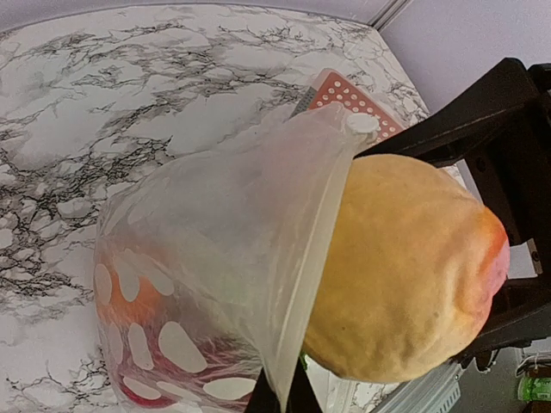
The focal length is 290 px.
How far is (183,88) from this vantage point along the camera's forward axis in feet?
1.145

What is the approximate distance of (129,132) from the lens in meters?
0.301

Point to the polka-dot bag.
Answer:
(190, 285)

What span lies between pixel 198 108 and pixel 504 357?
801mm

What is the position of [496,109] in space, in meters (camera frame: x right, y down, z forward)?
(0.073, -0.035, 0.076)

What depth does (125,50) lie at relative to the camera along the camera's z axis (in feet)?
1.074

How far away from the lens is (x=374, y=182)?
70 millimetres

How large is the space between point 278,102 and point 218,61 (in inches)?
4.41

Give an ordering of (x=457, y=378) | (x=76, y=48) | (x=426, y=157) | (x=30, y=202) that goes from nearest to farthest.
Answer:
(x=426, y=157) < (x=30, y=202) < (x=76, y=48) < (x=457, y=378)

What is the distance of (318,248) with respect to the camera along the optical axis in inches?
2.64

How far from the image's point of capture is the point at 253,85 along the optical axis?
1.310 ft

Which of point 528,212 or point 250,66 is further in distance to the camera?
point 250,66

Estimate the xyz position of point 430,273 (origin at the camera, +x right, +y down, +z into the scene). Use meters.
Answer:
(0.032, 0.013, 0.055)

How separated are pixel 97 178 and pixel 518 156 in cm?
35.0

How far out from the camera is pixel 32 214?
228 mm

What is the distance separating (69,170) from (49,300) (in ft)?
0.458

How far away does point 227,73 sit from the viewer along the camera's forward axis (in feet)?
1.267

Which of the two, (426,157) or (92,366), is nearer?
(426,157)
